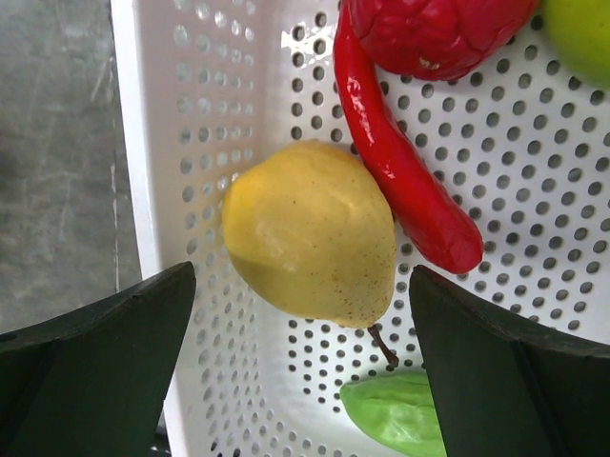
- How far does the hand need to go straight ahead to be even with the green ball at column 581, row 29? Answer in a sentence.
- To be level with the green ball at column 581, row 29, the gripper must still advance 4.8 cm.
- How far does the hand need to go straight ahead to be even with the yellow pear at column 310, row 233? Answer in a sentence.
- To be level with the yellow pear at column 310, row 233, the gripper must still advance 0.5 cm.
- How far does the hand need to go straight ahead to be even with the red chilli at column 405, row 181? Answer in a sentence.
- To be level with the red chilli at column 405, row 181, the gripper must still advance 4.1 cm.
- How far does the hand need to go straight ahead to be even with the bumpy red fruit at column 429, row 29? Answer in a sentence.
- To be level with the bumpy red fruit at column 429, row 29, the gripper must still advance 4.2 cm.
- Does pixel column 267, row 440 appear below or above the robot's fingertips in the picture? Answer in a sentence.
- Pixel column 267, row 440 appears below the robot's fingertips in the picture.
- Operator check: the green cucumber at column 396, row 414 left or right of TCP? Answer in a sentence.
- Horizontally, the green cucumber at column 396, row 414 is offset from the gripper to the right.
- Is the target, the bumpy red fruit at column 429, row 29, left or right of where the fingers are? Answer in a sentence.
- For alignment with the bumpy red fruit at column 429, row 29, the direction of travel is right.
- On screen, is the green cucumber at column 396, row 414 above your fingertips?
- No.
